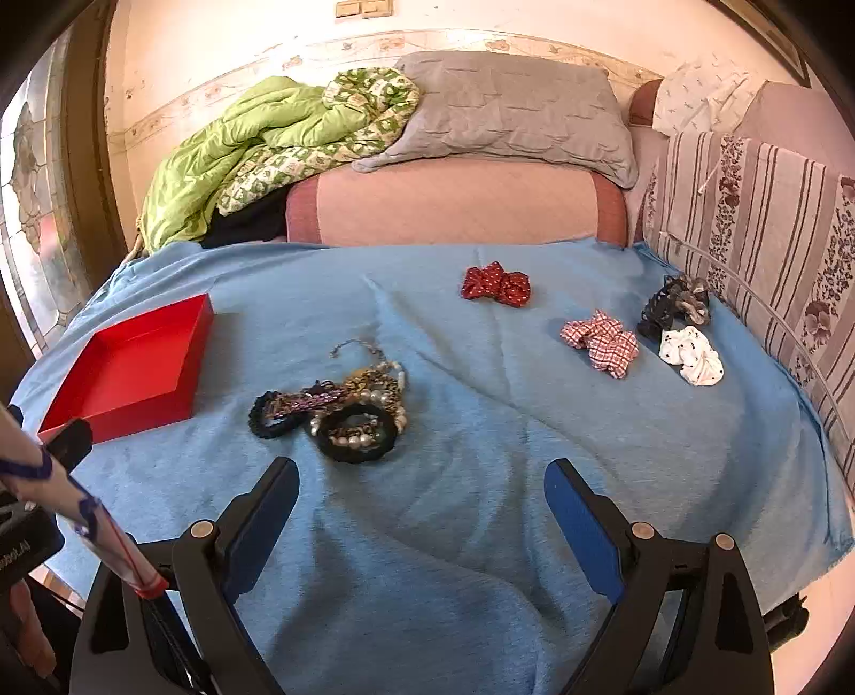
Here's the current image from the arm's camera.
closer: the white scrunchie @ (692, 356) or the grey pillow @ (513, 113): white scrunchie
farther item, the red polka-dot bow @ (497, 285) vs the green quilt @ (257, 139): green quilt
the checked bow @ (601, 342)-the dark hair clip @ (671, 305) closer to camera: checked bow
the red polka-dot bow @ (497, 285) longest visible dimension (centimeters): 9.2
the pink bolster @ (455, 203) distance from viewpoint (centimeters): 62.5
